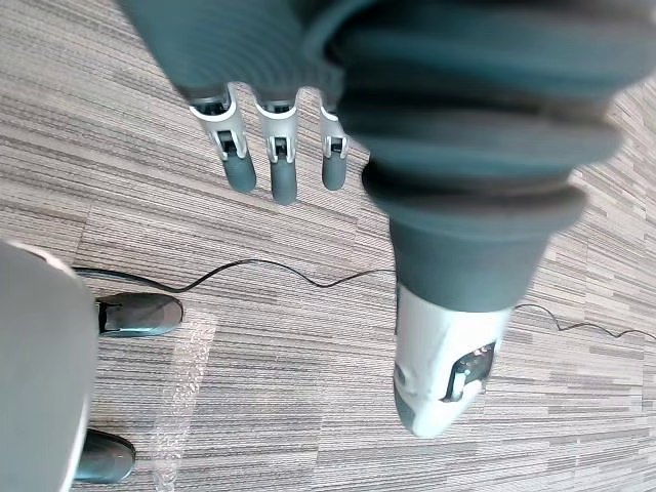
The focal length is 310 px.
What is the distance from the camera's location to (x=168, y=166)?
0.55 meters

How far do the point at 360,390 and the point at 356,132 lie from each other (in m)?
0.73

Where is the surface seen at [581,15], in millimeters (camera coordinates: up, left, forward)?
(49, -50, 63)

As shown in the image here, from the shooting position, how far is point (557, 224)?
0.06 m

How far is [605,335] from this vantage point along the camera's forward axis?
116.4cm

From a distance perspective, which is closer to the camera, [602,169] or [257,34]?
[257,34]

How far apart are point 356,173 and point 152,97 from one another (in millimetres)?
420

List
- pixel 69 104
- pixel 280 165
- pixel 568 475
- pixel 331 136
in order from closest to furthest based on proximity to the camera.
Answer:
pixel 331 136, pixel 280 165, pixel 69 104, pixel 568 475

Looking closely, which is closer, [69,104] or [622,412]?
[69,104]

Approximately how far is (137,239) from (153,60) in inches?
12.46

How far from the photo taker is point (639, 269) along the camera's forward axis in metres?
1.33

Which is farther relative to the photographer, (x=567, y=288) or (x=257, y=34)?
(x=567, y=288)

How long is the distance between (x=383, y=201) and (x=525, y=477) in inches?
48.70

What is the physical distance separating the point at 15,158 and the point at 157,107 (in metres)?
0.22

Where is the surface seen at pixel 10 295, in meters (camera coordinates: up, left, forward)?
(-0.022, 0.169, 0.160)

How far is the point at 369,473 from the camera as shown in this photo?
0.71 m

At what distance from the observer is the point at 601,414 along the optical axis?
1.12 m

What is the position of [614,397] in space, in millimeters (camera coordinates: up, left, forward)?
(-543, -1045, 1167)

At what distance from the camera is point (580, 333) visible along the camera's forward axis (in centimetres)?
109.0

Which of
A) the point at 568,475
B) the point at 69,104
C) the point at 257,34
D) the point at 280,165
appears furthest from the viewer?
the point at 568,475

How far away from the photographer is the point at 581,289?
111.2 centimetres

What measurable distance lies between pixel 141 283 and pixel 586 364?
1.38m

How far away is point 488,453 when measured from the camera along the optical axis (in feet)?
2.87
